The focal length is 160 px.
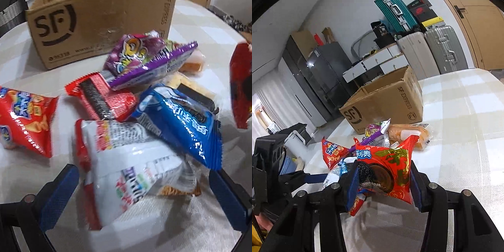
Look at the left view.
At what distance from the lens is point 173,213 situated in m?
0.159

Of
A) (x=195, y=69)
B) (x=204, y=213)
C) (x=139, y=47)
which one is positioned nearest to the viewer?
(x=204, y=213)

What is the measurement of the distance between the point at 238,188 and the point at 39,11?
0.295 metres

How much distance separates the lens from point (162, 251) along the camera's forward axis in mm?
135

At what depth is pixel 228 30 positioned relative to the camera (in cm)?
37.7

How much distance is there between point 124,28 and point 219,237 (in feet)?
1.166

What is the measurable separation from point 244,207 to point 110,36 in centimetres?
29.5

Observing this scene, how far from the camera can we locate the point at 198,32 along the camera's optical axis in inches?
14.11

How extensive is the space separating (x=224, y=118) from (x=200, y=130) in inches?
5.16

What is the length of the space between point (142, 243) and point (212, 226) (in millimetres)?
88

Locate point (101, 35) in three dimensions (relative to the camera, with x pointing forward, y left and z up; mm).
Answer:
(241, 47, 158)

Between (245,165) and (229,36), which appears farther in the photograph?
(229,36)

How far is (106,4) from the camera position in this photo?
0.185m

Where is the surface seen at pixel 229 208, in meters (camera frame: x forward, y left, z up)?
(0.070, -0.061, -0.052)

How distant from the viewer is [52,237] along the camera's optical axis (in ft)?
0.472

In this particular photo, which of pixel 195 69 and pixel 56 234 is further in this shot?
pixel 195 69

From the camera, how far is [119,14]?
21.0 cm

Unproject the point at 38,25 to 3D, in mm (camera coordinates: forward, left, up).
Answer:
(174, 140, 149)

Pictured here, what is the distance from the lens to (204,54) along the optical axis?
303 mm

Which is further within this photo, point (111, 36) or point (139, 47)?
point (111, 36)

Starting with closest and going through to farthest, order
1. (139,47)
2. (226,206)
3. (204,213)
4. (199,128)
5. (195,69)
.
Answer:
(226,206) → (199,128) → (204,213) → (139,47) → (195,69)

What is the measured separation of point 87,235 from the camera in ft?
0.487

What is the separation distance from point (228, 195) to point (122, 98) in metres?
0.146
